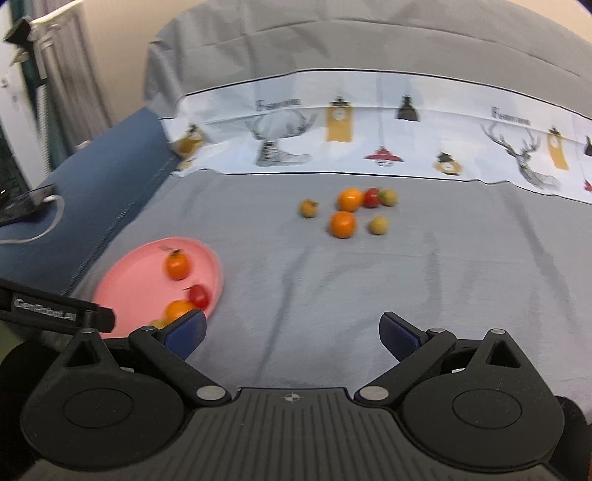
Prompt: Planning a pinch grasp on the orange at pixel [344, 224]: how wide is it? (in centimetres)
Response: Roughly 3.8 cm.

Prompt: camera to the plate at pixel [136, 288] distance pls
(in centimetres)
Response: Its depth is about 35.1 cm.

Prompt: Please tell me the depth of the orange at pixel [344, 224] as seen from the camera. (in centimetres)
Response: Maybe 37.7 cm.

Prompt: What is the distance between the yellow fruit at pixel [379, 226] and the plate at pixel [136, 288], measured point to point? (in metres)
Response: About 0.359 m.

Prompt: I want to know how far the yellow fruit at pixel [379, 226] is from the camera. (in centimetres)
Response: Around 37.7 cm.

